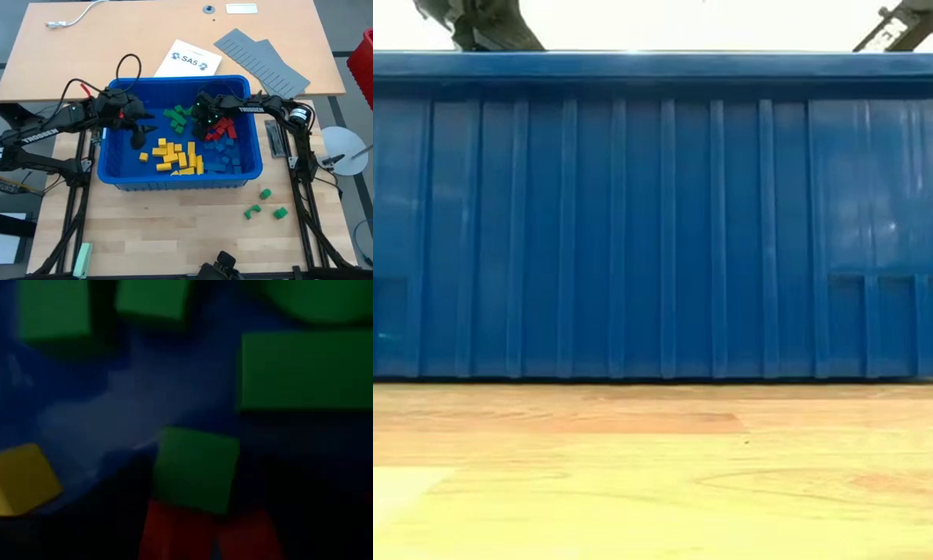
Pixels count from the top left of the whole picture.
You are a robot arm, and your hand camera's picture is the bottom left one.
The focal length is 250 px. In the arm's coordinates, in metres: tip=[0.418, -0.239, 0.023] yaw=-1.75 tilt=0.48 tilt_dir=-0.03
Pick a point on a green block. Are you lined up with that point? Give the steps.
Green block: at (197, 467)
Spot straight below the gripper: (204, 463)
Offset right in the image ≈ -0.003 m
Offset up in the image ≈ -0.001 m
Image right, in the arm's axes = (cos(yaw), sin(yaw)) = (cos(-1.75), sin(-1.75)) = (-0.178, -0.984)
Image up, in the arm's axes = (-sin(yaw), cos(yaw)) = (0.984, -0.178)
Move = offset right × image right + offset up × image up = -0.003 × (-0.178, -0.984) + (-0.001) × (0.984, -0.178) = (0.000, 0.003) m
Goal = tip + move = (0.418, -0.239) + (0.000, 0.003) = (0.418, -0.236) m
Length of the move = √(0.000² + 0.003²) = 0.003 m
Lined up (within 0.02 m)? 0.003 < 0.02, so yes
